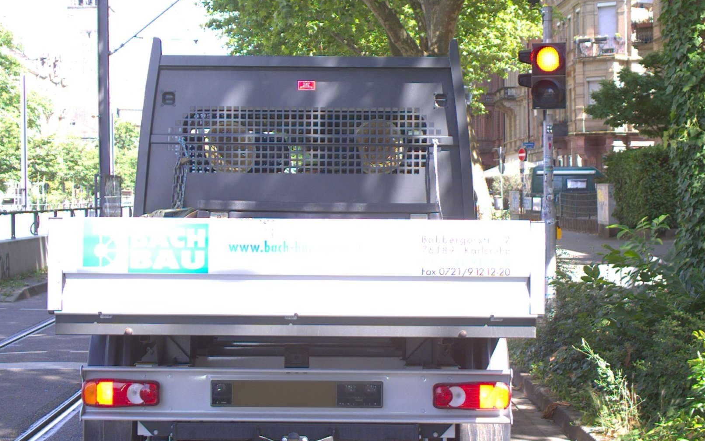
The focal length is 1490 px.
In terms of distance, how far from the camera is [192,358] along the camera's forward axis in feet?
22.7

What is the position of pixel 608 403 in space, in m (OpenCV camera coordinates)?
(1.56, 1.11, 9.16)

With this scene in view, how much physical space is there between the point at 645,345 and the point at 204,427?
187 inches

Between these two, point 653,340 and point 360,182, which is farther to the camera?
point 653,340

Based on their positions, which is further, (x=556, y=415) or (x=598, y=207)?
(x=598, y=207)

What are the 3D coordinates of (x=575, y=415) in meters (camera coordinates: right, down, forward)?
(1.45, 1.26, 9.72)

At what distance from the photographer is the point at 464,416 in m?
6.64

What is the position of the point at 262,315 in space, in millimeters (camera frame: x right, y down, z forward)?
(-374, 393, 6221)

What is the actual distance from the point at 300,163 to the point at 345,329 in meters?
2.48

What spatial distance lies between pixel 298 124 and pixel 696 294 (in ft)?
10.9

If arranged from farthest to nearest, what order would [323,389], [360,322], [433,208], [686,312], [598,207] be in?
[598,207], [686,312], [433,208], [323,389], [360,322]

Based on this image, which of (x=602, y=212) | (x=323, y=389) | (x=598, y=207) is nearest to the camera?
(x=323, y=389)

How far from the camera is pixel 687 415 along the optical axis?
28.1 feet

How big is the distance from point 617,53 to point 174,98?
7353 cm

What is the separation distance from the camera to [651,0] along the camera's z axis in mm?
78793

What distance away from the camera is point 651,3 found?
67155 millimetres

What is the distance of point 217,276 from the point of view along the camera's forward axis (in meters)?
6.23

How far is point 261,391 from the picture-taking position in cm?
669

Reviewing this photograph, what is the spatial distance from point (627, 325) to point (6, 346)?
6.61 meters

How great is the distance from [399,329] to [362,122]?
8.64ft

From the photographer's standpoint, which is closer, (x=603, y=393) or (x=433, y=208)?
(x=433, y=208)

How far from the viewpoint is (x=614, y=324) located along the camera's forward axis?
10997 millimetres

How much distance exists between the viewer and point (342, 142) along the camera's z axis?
861cm
